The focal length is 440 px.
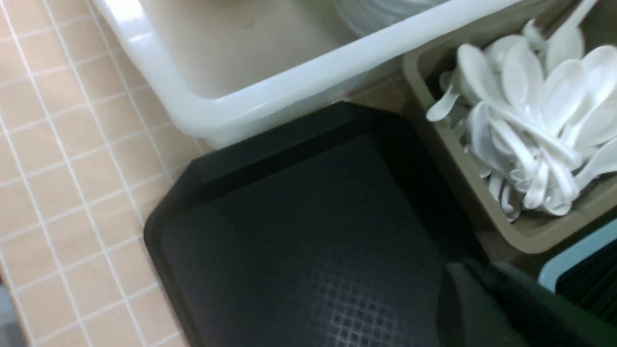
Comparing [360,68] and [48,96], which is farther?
[48,96]

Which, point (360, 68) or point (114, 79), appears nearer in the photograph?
point (360, 68)

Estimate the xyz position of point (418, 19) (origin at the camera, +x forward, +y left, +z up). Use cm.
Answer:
(37.0, -8.5, 13.7)

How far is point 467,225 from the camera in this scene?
0.466 meters

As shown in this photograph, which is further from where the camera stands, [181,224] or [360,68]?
[181,224]

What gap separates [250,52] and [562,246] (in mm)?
375

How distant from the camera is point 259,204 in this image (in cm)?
44.1

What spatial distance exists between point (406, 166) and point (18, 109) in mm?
394

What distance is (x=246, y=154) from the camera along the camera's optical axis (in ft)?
1.396

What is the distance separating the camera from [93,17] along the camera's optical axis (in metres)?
0.460

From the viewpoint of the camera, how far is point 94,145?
16.70 inches

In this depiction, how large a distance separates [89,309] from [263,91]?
0.247 m

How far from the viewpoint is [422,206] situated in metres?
0.475

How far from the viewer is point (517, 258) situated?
16.18 inches

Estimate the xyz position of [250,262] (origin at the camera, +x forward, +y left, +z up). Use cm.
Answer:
(42.2, 6.5, -7.8)

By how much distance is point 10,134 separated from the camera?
41.1cm

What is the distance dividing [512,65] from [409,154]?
135 millimetres

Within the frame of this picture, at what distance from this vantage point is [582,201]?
43.5 centimetres

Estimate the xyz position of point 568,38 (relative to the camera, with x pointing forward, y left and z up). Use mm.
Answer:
(472, -270, 153)

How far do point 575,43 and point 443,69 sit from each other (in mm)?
143

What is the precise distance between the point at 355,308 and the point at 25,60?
1.335ft
